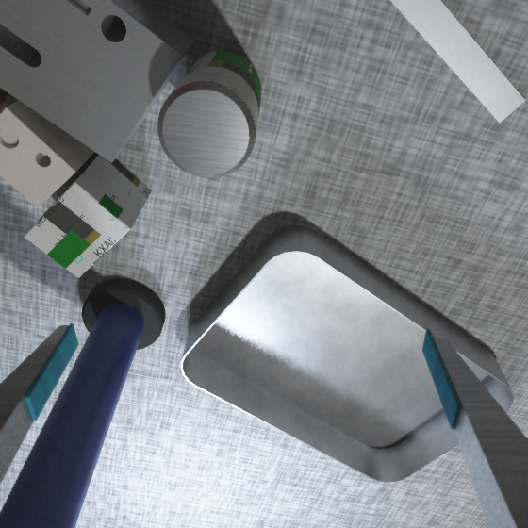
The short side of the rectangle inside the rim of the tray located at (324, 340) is 8.3 inches.
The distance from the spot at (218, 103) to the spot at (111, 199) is 6.0 inches.
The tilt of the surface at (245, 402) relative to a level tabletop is 90 degrees.
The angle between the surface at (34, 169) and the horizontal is 1 degree.
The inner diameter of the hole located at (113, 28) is 0.7 inches.
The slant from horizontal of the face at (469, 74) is 0 degrees.
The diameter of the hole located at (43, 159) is 0.5 inches.
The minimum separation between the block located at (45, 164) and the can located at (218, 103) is 3.5 inches.
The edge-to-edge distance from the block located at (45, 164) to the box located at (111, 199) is 0.2 inches.
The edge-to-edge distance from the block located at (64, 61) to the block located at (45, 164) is 0.2 inches.
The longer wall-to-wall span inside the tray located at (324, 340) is 13.1 inches.
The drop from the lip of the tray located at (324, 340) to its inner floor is 1.9 inches.
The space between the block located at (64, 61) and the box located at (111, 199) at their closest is 1.0 inches.
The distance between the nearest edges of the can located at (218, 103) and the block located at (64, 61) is 0.4 inches.
